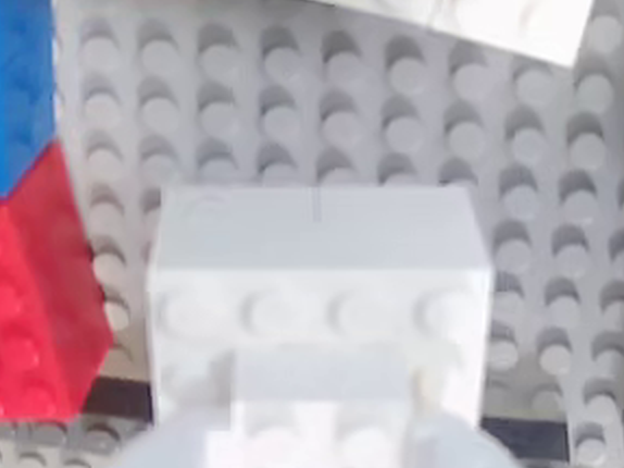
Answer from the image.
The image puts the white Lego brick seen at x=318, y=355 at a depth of 0.116 m.
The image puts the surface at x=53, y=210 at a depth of 0.158 m.
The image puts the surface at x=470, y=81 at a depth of 0.151 m.
